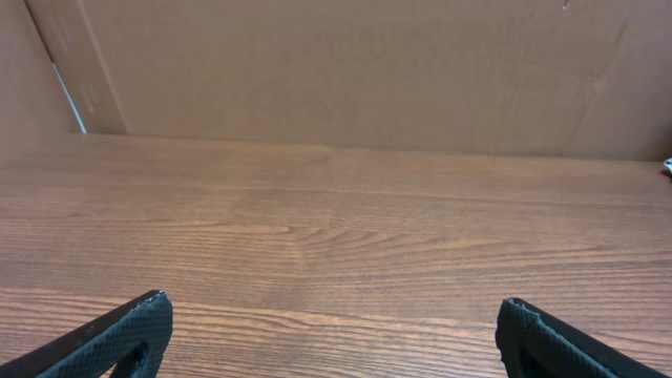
The Euclidean distance from the spot at 214,133 to the brown cardboard wall at pixel 347,72 measures 0.267 m.
The spot at 256,266 sits 0.347 m from the camera.
The distance from the camera to the spot at 91,326 is 0.070 m.
The spot at 335,56 and the spot at 91,326 sit about 0.518 m from each other.
distance from the spot at 612,256 to the spot at 256,266 is roughly 0.388 m
The camera is separated from the brown cardboard wall at pixel 347,72 by 0.543 m.
From the camera, the spot at 612,256 is more distant than the spot at 137,293 by 0.062 m.
As far as I can tell, the spot at 214,133 is 0.624 m from the camera.
